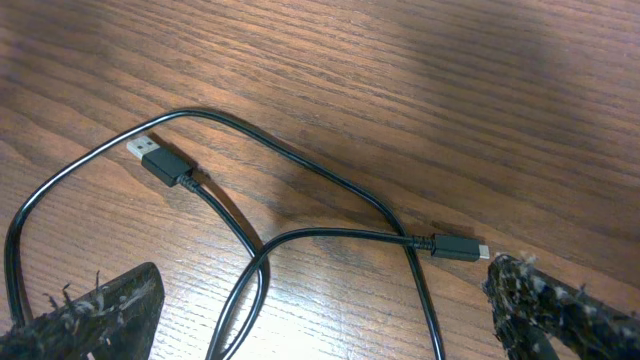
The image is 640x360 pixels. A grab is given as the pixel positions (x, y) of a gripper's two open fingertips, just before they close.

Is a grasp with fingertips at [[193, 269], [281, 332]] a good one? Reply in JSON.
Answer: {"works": true}

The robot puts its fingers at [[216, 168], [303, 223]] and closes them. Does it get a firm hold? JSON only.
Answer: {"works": false, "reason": "slips"}

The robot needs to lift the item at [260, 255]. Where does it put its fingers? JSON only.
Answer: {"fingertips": [[228, 257], [272, 294]]}

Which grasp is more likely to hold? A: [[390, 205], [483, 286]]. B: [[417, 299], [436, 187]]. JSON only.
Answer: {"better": "B", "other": "slips"}

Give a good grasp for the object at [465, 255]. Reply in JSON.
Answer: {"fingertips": [[425, 279], [431, 210]]}

